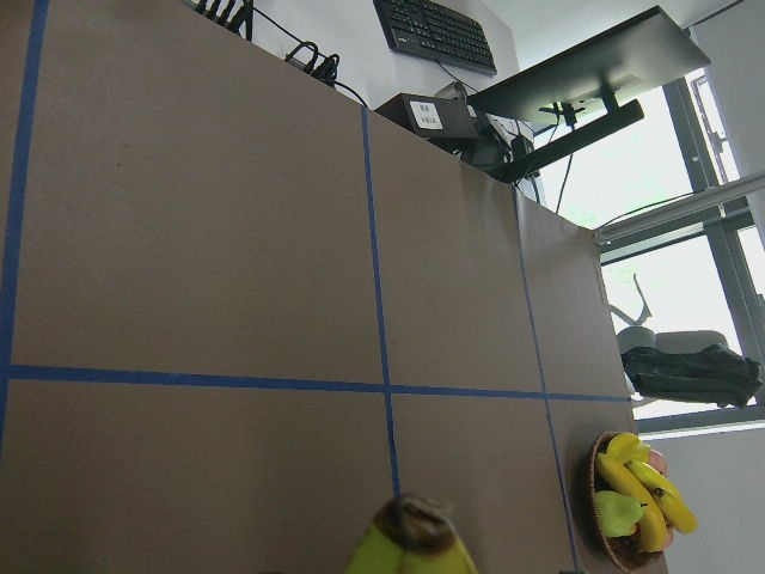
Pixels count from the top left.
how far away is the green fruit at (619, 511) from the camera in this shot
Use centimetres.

88.9 centimetres

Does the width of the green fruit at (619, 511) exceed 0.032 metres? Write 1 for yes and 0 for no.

1

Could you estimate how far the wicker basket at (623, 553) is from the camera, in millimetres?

940 millimetres

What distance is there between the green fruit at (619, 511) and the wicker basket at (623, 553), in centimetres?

11.0 centimetres

